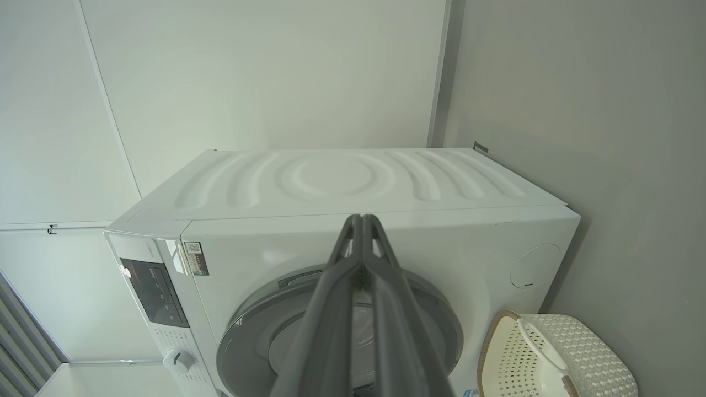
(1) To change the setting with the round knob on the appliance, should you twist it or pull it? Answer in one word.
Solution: Twist
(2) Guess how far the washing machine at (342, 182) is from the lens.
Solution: About 60.6 cm.
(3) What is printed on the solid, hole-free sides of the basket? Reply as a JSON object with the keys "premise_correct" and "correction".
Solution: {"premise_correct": false, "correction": "The basket's sides are not solid; they are perforated with many small holes."}
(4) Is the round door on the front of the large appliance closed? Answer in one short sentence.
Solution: Yes, the round door is closed.
